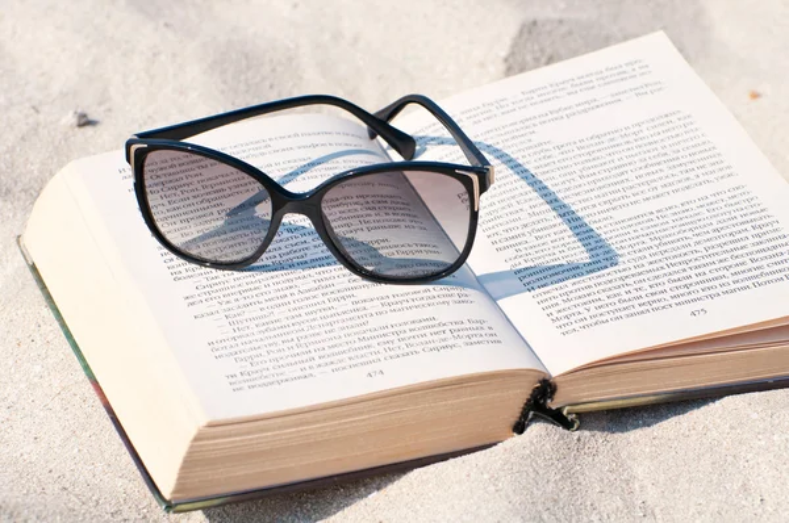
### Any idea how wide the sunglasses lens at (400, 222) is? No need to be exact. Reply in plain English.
Looks like 6 centimetres.

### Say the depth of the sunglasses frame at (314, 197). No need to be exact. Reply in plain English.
58 centimetres.

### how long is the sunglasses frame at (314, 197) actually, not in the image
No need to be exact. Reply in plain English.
It measures roughly 14 centimetres.

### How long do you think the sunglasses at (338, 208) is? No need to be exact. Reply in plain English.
Looks like 13 centimetres.

